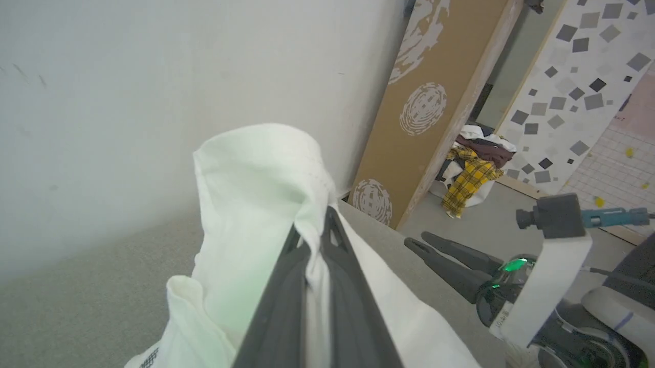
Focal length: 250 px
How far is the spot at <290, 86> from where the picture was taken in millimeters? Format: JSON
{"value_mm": 592}
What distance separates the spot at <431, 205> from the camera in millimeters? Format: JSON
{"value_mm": 1259}
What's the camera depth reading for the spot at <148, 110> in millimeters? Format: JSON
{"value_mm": 400}
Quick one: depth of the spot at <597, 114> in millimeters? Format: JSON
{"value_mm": 1243}
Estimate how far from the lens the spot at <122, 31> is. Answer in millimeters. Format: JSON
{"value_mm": 327}
